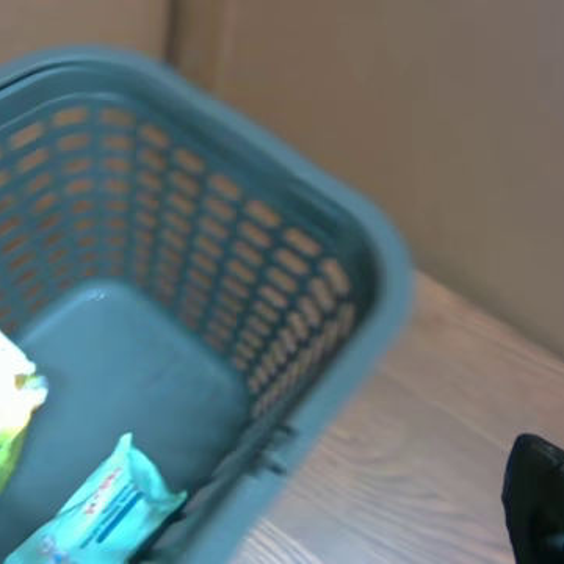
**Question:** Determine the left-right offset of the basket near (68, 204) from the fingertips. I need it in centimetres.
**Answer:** left 14.5 centimeters

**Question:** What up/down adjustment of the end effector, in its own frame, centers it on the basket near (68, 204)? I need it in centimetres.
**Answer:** down 5.8 centimeters

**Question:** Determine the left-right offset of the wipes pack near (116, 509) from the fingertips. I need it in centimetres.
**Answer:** left 9.6 centimeters

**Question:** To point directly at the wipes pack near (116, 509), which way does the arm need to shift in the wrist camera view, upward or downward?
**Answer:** down

